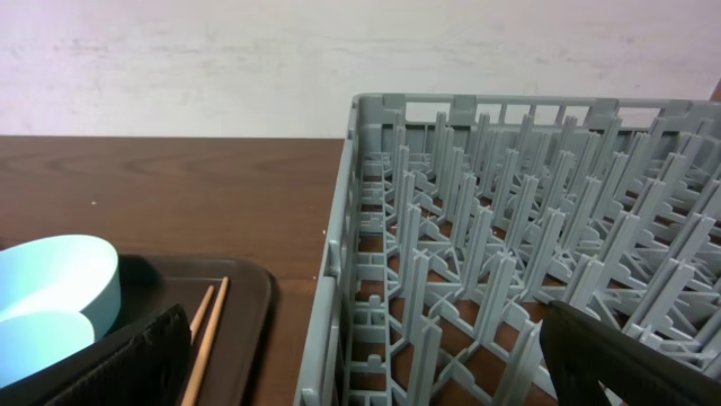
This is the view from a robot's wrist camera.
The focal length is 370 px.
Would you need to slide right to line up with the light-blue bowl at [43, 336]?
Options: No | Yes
No
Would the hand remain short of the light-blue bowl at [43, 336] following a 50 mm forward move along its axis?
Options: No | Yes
Yes
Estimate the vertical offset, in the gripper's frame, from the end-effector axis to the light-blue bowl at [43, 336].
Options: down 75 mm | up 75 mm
down 75 mm
